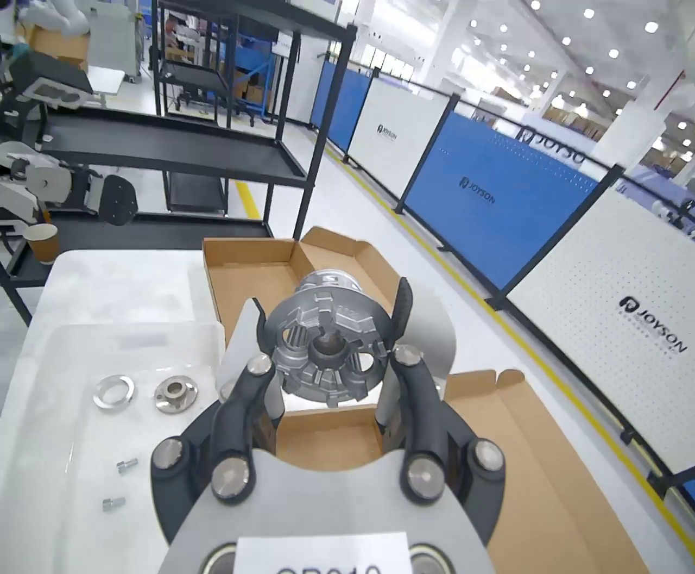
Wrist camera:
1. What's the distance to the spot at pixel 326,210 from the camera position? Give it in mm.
Around 2409 mm.
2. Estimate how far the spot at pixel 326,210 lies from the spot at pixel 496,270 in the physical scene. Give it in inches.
It comes to 62.2 in.
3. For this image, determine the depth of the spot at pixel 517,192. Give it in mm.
Close to 2073 mm.
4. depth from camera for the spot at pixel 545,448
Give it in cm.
Close to 35.0 cm.
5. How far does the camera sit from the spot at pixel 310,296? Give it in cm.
About 11.2 cm.
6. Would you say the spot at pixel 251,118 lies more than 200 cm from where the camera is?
Yes.
